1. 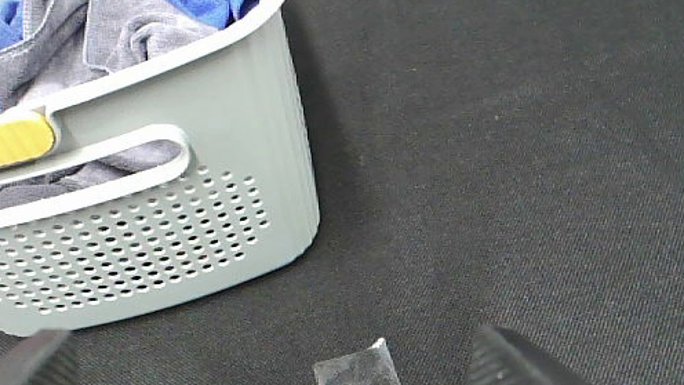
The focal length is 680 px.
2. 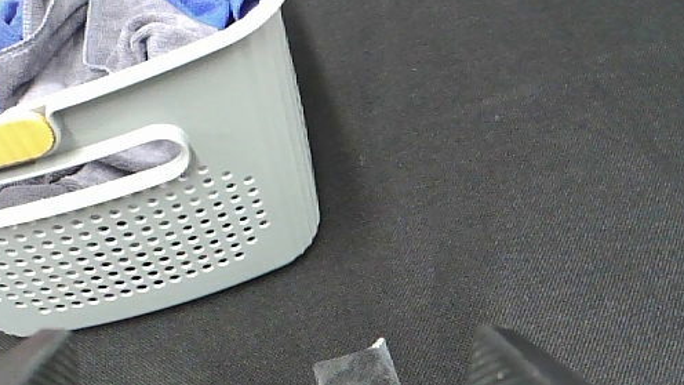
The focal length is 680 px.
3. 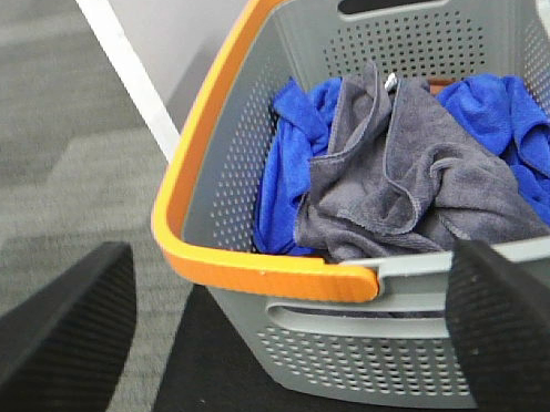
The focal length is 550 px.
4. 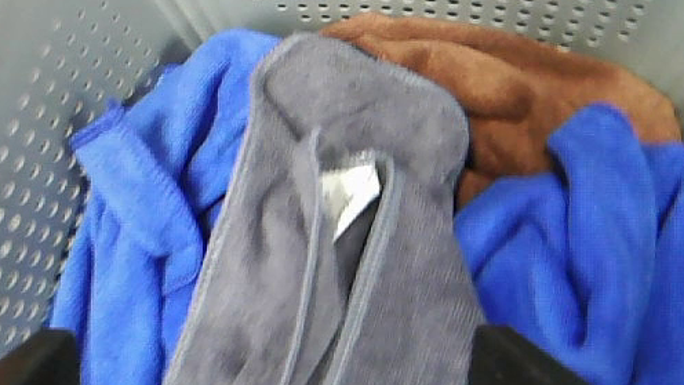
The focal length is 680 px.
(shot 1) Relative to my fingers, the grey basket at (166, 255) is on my left.
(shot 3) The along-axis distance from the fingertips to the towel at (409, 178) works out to 259 mm.
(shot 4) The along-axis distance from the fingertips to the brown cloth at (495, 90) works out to 198 mm.
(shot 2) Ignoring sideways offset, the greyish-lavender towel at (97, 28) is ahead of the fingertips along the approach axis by 373 mm.
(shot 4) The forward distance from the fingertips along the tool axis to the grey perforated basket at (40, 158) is 147 mm.
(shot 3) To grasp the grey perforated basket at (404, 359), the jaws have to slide right.
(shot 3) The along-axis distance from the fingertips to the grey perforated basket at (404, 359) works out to 160 mm.
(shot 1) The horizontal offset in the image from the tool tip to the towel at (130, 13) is 93 mm left.
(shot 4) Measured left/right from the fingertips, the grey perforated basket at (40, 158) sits 85 mm left.
